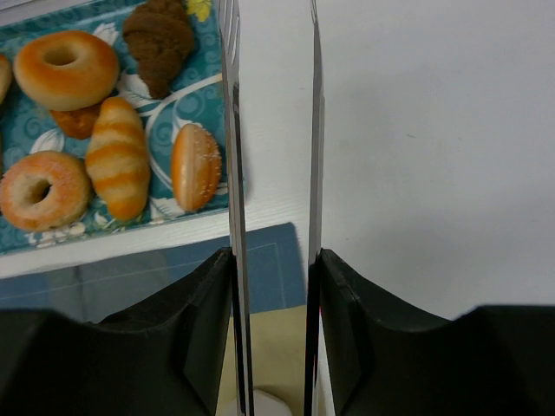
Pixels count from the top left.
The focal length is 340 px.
[request] If the picture were flipped upside down, would the smooth oval orange bun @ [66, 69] be above the long golden-orange ridged roll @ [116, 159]?
[a] no
[b] yes
[reply] [a] no
[request] Which thirds line would the long golden-orange ridged roll have to cross the centre of the frame to reach: left or right?
[a] left
[b] right
[reply] [b] right
[request] If paint floods the photo upward from the bottom, does the smooth oval orange bun stay clear of it longer than the long golden-orange ridged roll?
[a] no
[b] yes
[reply] [b] yes
